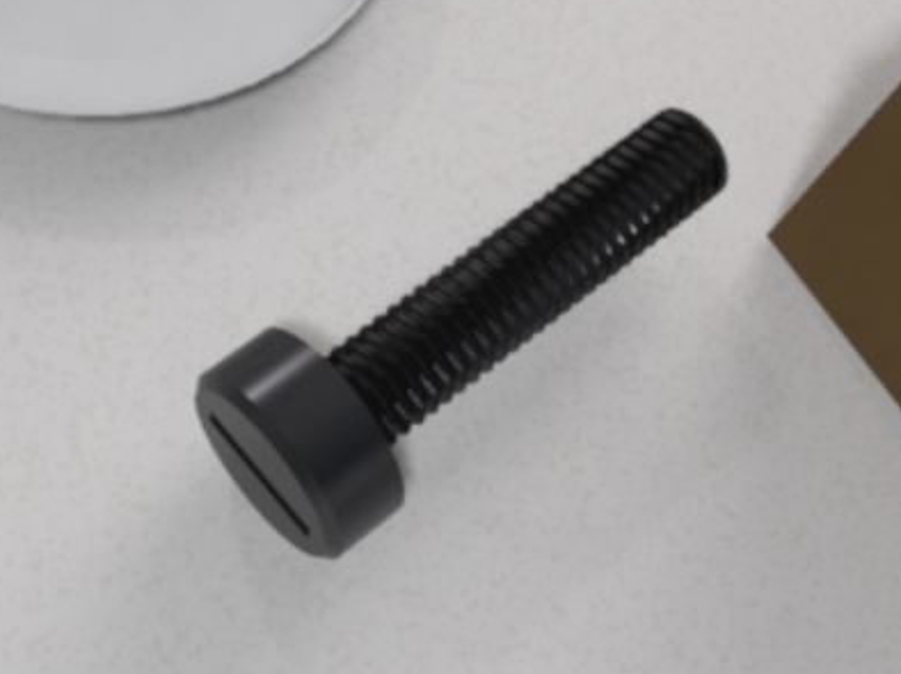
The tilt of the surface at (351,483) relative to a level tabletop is 42 degrees.
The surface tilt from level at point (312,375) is 12 degrees.
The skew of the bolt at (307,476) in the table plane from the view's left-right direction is 41 degrees.
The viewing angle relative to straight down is 26 degrees.
